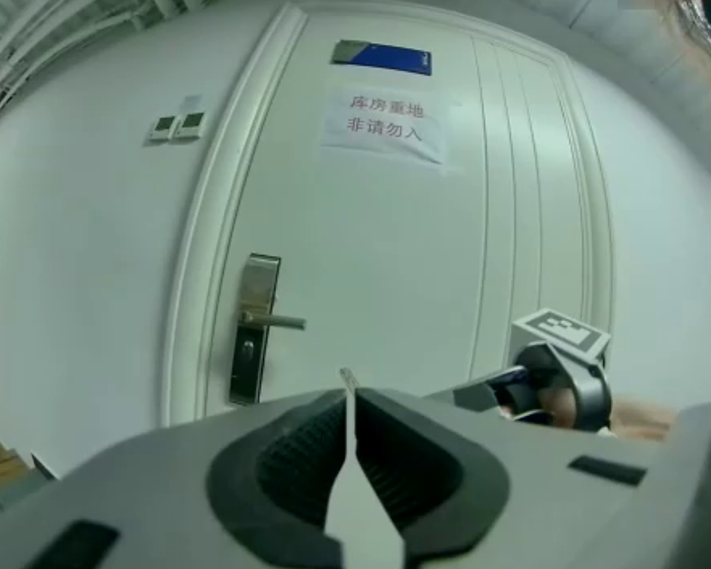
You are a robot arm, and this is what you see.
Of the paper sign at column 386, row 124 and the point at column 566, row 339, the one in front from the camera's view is the point at column 566, row 339.
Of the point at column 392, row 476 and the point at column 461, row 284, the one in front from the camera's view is the point at column 392, row 476.
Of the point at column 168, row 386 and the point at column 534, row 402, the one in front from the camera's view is the point at column 534, row 402.
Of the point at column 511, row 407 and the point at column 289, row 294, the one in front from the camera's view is the point at column 511, row 407.
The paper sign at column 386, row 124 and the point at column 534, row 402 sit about 61.9 centimetres from each other.
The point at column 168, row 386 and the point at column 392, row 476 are 60.6 centimetres apart.
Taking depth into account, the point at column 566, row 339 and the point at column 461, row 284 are 36.8 centimetres apart.
